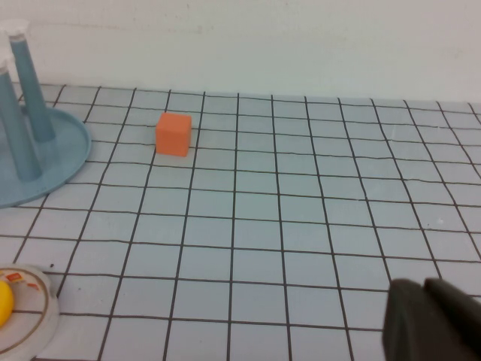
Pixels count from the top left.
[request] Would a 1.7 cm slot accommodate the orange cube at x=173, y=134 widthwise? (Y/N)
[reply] N
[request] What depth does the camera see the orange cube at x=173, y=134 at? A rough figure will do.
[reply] 53 cm
